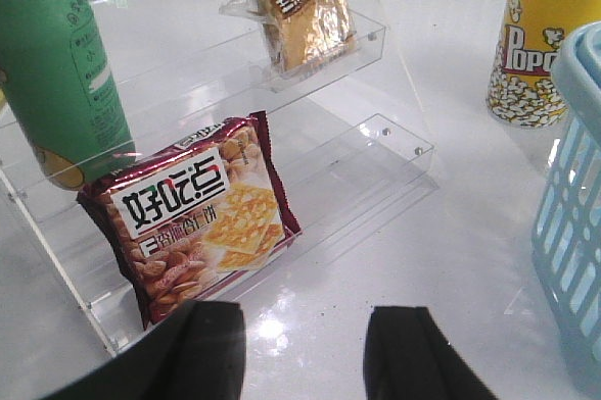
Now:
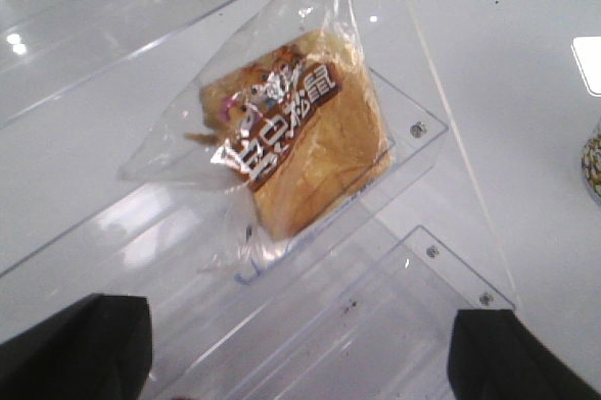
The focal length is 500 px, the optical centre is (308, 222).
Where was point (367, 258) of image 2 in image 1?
[347, 144]
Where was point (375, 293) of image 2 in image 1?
[352, 159]
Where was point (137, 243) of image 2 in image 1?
hidden
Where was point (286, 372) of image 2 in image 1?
[295, 192]
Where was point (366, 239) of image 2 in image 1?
[346, 135]
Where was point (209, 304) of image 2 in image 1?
hidden
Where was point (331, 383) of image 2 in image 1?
[323, 197]
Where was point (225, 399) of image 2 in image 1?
hidden
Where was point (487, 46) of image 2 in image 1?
[427, 47]
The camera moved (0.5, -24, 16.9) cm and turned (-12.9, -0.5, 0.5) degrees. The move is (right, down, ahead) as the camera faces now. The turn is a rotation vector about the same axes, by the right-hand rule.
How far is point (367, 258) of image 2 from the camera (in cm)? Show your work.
In image 1: (347, 144)
Lens distortion: small
With the camera's turn undone = (347, 144) rotated by (12.9, 0.5, -0.5) degrees = (353, 22)
Shift in y = 22 - 258 = -236 px
Pixels from centre = 22 - 222 = -200 px
Depth = (focal length × move down - pixels from centre × move ahead) / shift = (500 × (-24) - (-200) × 16.9) / (-236) = (-12000 - (-3380)) / (-236) = -8620 / (-236) = 36.5 cm
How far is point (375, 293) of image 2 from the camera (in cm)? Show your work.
In image 1: (352, 159)
Lens distortion: small
With the camera's turn undone = (352, 159) rotated by (12.9, 0.5, -0.5) degrees = (358, 39)
Shift in y = 39 - 293 = -254 px
Pixels from centre = 39 - 222 = -183 px
Depth = (focal length × move down - pixels from centre × move ahead) / shift = (500 × (-24) - (-183) × 16.9) / (-254) = (-12000 - (-3092.7)) / (-254) = -8907.3 / (-254) = 35.1 cm
